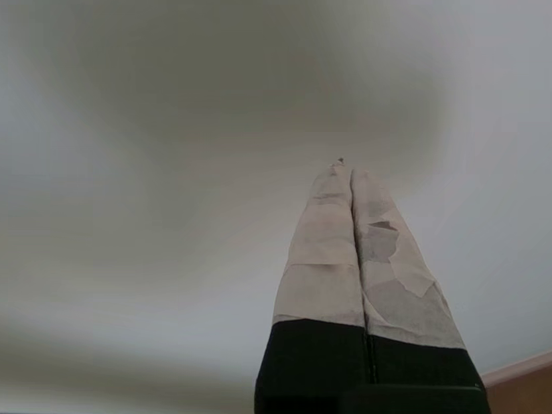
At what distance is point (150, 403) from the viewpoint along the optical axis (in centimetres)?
44.0

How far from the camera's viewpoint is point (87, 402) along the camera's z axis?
0.41 meters

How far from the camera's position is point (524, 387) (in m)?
0.73

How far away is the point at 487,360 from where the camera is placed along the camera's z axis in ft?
2.05
